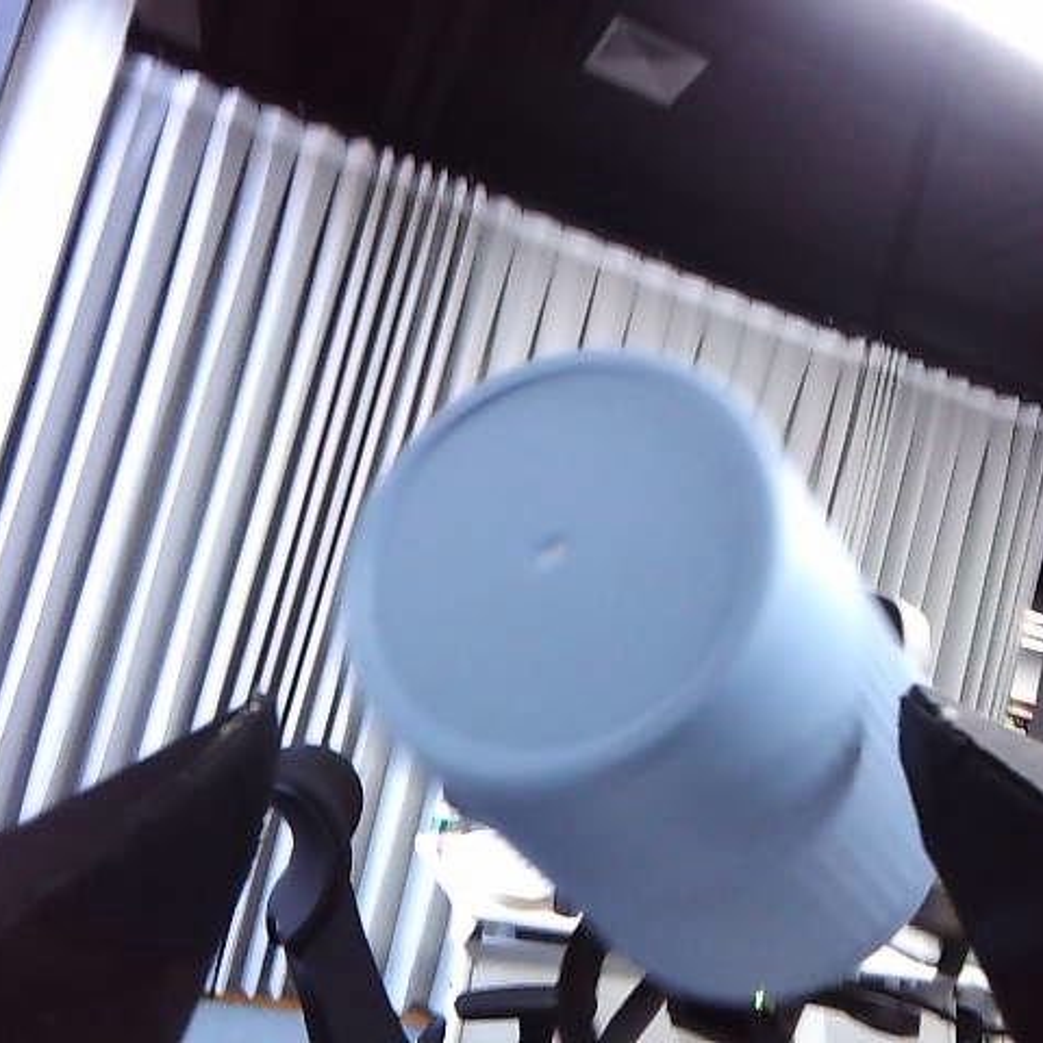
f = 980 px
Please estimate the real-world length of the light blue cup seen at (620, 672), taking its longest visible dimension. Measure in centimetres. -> about 9.5 centimetres
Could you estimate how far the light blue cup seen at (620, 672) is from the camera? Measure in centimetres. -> about 11.3 centimetres
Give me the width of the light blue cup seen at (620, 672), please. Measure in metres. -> about 0.057 metres
